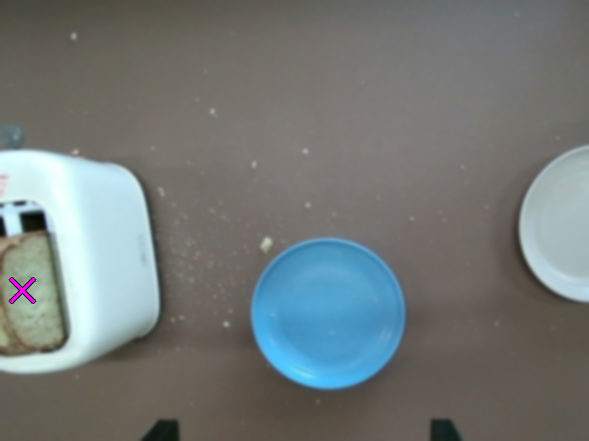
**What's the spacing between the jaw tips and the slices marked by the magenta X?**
336 mm.

